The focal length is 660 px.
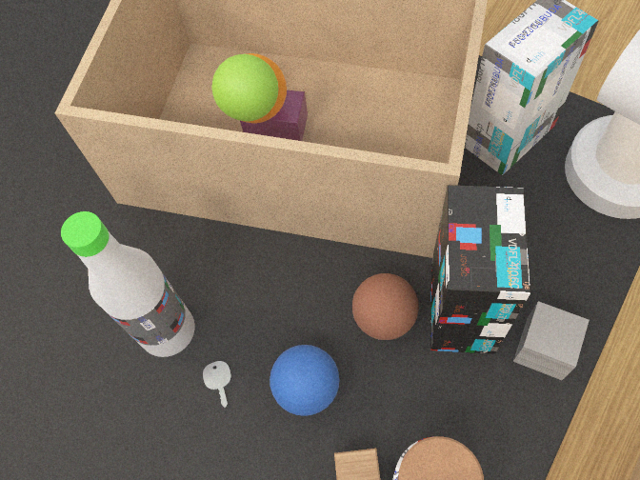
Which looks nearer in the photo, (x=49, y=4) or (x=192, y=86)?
(x=192, y=86)

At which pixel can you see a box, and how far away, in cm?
[526,80], 61.4 cm

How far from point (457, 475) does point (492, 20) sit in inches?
70.85

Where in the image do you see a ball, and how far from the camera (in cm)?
(385, 307), 62.4 cm

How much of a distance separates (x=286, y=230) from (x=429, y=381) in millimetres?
227

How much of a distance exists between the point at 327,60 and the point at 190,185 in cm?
27.2

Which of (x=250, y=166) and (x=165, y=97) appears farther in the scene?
(x=165, y=97)

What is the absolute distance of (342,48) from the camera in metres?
0.81

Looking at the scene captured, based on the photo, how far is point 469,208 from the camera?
55.1cm

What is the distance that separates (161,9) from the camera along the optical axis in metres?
0.77

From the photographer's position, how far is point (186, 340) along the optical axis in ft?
2.23

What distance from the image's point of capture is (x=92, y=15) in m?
0.91

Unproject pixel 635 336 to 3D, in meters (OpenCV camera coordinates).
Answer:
(0.758, 0.232, 1.559)

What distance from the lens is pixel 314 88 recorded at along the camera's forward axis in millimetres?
826

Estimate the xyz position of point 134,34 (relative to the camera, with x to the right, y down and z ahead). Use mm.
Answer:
(-203, -225, 722)

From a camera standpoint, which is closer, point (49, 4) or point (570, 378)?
point (570, 378)

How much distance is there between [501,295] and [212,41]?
53.7cm

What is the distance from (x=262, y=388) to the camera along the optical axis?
26.09 inches

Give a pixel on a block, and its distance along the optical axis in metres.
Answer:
(551, 341), 0.613 metres

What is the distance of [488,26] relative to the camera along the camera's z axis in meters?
2.02
